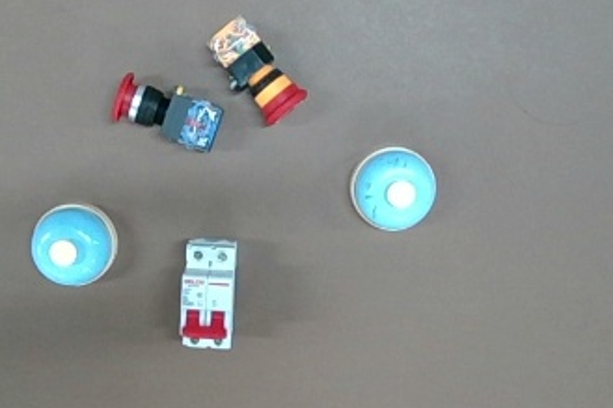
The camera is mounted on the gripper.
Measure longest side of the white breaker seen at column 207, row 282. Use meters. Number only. 0.079
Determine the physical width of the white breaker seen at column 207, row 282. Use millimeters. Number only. 36
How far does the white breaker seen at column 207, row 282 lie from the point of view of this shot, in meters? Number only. 0.505
